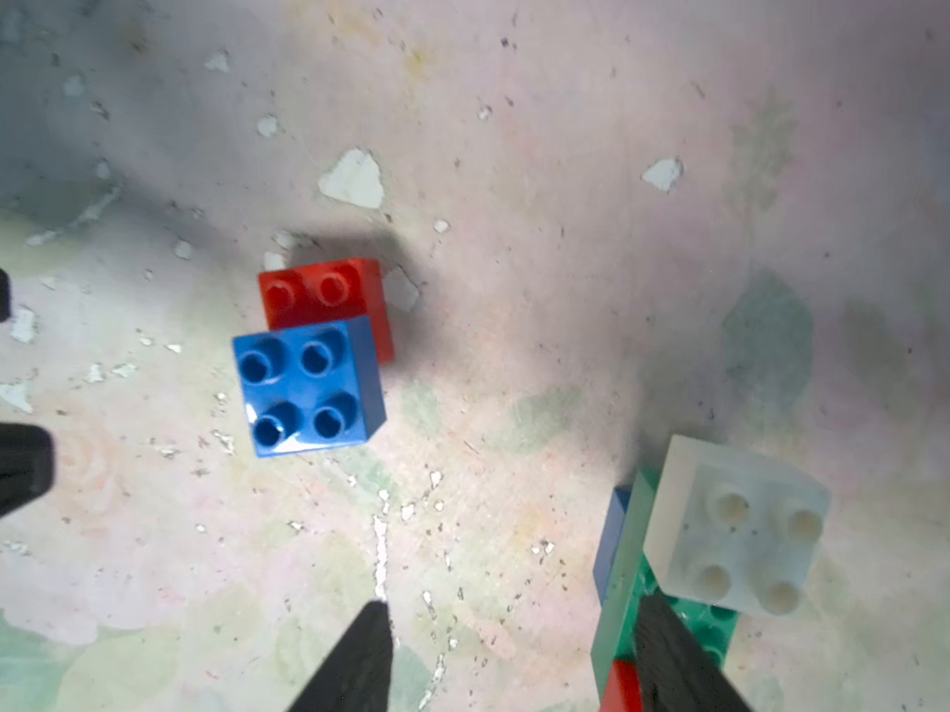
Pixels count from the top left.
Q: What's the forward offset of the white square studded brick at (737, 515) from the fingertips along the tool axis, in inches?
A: 0.7 inches
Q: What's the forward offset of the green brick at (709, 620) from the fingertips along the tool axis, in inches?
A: 1.0 inches
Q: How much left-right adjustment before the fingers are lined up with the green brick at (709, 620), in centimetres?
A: 5.7 centimetres to the right
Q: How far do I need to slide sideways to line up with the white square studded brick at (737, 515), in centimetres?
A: 5.2 centimetres to the right
